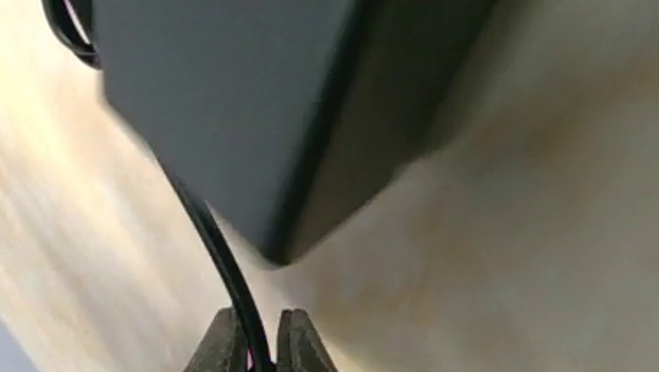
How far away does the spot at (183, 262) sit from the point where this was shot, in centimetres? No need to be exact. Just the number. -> 18
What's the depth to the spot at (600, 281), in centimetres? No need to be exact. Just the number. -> 9
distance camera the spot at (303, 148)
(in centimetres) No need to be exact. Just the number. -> 7
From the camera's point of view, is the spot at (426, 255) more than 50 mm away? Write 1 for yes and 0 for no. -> 1
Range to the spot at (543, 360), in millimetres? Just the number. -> 104
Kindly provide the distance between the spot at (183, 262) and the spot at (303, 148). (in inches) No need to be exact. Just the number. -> 5
